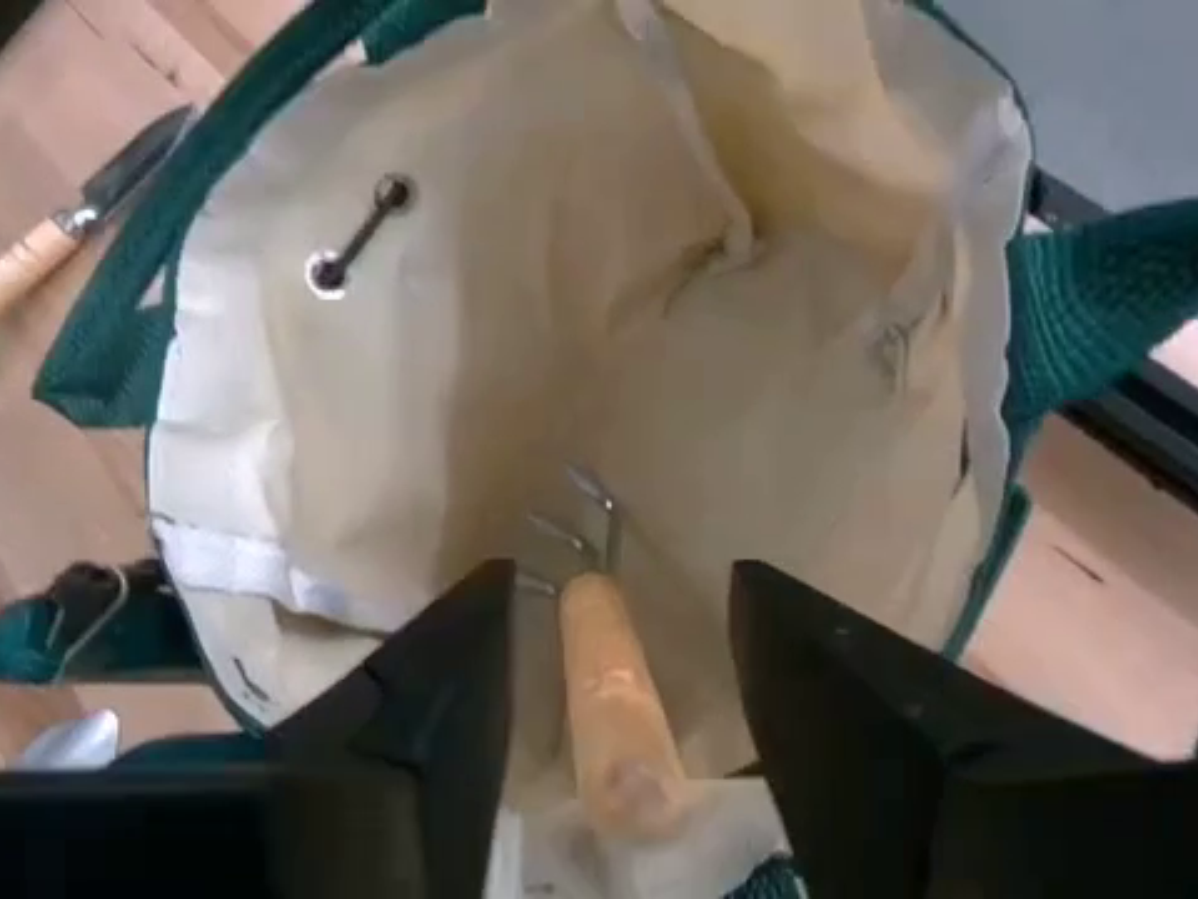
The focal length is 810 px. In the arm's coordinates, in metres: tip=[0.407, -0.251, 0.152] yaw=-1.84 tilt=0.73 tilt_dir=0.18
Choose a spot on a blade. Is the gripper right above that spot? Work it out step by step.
Blade: at (136, 161)
Where the gripper would land: (773, 642)
Offset right in the image ≈ -0.268 m
Offset up in the image ≈ 0.218 m
Image right, in the arm's axes = (cos(yaw), sin(yaw)) = (cos(-1.84), sin(-1.84)) = (-0.266, -0.964)
Image up, in the arm's axes = (-sin(yaw), cos(yaw)) = (0.964, -0.266)
Move = offset right × image right + offset up × image up = -0.268 × (-0.266, -0.964) + 0.218 × (0.964, -0.266) = (0.281, 0.200) m
Goal = tip + move = (0.407, -0.251) + (0.281, 0.200) = (0.688, -0.051) m
Distance to move = √(0.281² + 0.200²) = 0.345 m
Lined up (within 0.02 m)? 0.345 ≥ 0.02, so no
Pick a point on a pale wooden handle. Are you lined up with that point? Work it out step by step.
Pale wooden handle: at (48, 245)
Where the gripper would land: (773, 642)
Offset right in the image ≈ -0.308 m
Offset up in the image ≈ 0.179 m
Image right, in the arm's axes = (cos(yaw), sin(yaw)) = (cos(-1.84), sin(-1.84)) = (-0.266, -0.964)
Image up, in the arm's axes = (-sin(yaw), cos(yaw)) = (0.964, -0.266)
Move = offset right × image right + offset up × image up = -0.308 × (-0.266, -0.964) + 0.179 × (0.964, -0.266) = (0.254, 0.249) m
Goal = tip + move = (0.407, -0.251) + (0.254, 0.249) = (0.661, -0.002) m
Distance to move = √(0.254² + 0.249²) = 0.356 m
Lined up (within 0.02 m)? 0.356 ≥ 0.02, so no
